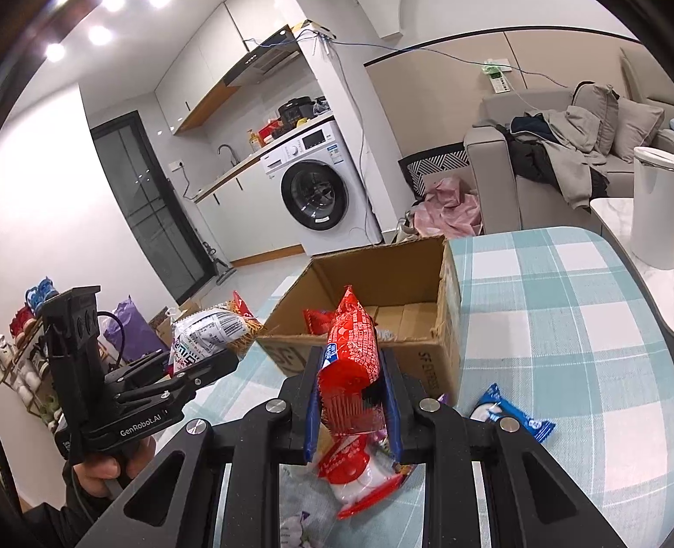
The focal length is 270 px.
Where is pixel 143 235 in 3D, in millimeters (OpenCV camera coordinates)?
(-2138, -461, 2350)

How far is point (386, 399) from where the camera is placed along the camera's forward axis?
3.29 inches

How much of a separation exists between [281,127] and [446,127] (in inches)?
54.78

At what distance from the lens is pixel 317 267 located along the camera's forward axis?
448 mm

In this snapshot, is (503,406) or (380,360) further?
(503,406)

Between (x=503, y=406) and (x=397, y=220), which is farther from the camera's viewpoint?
(x=397, y=220)

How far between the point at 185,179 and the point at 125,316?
2.002 meters

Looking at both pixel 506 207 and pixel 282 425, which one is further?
pixel 506 207

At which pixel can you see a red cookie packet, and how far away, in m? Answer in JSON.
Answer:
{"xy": [351, 351], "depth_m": 0.099}

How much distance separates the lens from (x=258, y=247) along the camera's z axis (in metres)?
2.791

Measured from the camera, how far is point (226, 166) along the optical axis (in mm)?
2877

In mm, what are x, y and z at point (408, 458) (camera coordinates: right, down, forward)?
(19, 51, 59)

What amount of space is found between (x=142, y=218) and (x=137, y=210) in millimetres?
119

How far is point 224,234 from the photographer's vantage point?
2.921 m

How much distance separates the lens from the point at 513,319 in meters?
0.305

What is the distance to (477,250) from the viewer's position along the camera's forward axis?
485 millimetres

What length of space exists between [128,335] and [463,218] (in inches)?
93.98

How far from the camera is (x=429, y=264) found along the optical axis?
1.177 ft
